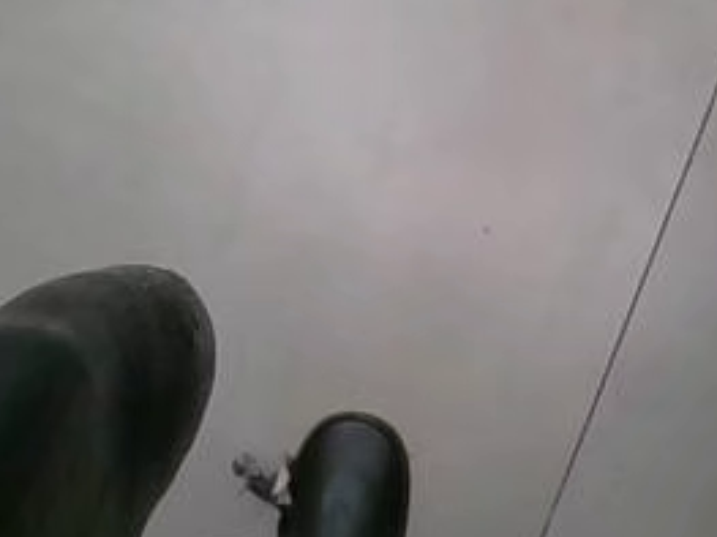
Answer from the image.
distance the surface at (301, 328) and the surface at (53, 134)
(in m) 0.183 meters
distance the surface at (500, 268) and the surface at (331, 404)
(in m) 0.126 meters
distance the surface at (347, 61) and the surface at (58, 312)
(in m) 0.572 meters
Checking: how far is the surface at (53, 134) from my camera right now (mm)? 657 millimeters
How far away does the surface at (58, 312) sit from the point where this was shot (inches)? 3.3 inches
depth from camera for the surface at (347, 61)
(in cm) 64.2 centimeters
